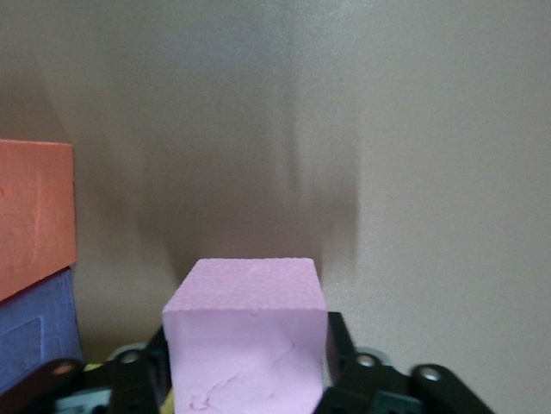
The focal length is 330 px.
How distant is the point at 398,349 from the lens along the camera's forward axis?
18.3 centimetres

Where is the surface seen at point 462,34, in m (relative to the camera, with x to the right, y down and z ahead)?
(0.087, -0.083, 0.155)

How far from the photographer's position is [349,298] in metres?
0.178

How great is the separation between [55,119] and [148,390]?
14.0 centimetres

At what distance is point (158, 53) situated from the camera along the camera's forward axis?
15.7 centimetres

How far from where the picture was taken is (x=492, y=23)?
15.5cm

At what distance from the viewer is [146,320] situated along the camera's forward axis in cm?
18.1

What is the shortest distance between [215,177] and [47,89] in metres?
0.091

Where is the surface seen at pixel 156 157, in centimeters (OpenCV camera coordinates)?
(-6.1, -2.7, 16.5)

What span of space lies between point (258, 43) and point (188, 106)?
0.044 meters

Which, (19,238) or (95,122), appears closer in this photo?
(19,238)

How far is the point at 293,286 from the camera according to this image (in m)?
0.137

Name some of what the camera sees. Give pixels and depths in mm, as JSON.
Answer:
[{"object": "pink block", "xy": [245, 337], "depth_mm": 118}]

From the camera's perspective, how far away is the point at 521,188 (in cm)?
16.8

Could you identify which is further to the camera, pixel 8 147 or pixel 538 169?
pixel 538 169

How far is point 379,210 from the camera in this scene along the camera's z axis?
0.170 metres

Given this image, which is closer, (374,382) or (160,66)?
(374,382)

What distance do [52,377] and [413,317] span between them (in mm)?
163
